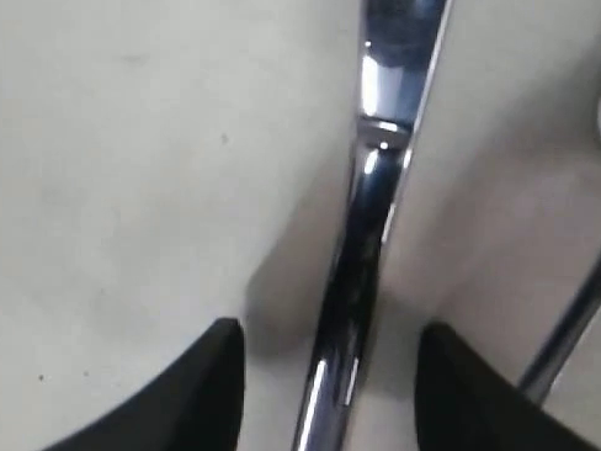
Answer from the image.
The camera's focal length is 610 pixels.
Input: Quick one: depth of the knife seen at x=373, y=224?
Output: ~115 mm
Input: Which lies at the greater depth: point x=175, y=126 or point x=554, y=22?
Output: point x=175, y=126
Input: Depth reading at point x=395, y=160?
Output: ~110 mm
